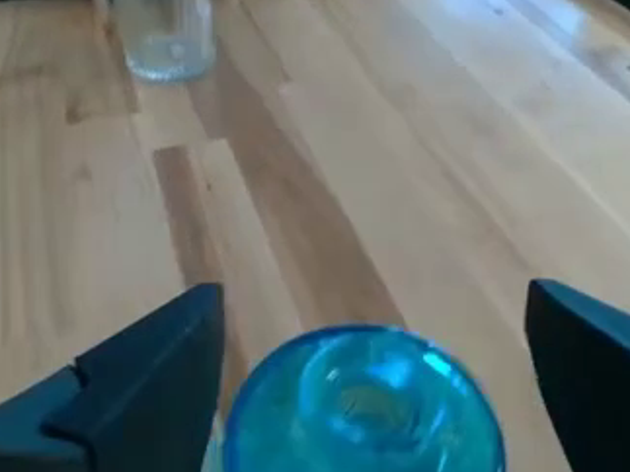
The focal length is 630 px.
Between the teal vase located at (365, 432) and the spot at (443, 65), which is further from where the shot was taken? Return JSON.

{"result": "spot at (443, 65)"}

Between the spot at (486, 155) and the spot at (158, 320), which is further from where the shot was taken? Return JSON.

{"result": "spot at (486, 155)"}

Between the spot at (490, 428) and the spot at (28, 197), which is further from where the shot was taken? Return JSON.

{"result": "spot at (28, 197)"}

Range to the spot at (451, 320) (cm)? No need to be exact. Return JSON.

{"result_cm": 28}

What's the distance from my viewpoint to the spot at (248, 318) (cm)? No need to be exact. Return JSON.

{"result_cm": 28}

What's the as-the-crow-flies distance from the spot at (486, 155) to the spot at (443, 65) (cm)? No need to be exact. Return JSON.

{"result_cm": 10}

